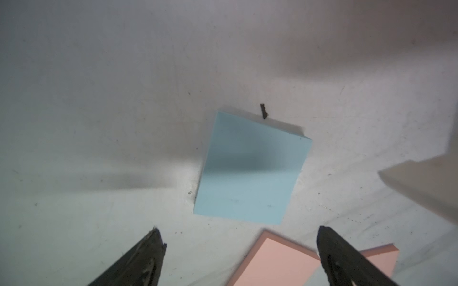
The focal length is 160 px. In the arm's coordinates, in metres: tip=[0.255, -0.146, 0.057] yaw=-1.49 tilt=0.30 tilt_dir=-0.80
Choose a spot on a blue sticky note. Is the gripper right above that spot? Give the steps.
Blue sticky note: at (256, 156)
Spot straight below the gripper: (226, 197)
Offset right in the image ≈ 0.026 m
Offset up in the image ≈ 0.031 m
Image right, in the arm's axes = (cos(yaw), sin(yaw)) = (cos(-1.49), sin(-1.49)) = (0.081, -0.997)
Image up, in the arm's axes = (-sin(yaw), cos(yaw)) = (0.997, 0.081)
Move = offset right × image right + offset up × image up = 0.026 × (0.081, -0.997) + 0.031 × (0.997, 0.081) = (0.033, -0.023) m
Target = tip + move = (0.255, -0.146) + (0.033, -0.023) = (0.288, -0.169) m
Length of the move = √(0.033² + (-0.023)²) = 0.040 m
Lined up (within 0.02 m)? 0.040 ≥ 0.02, so no
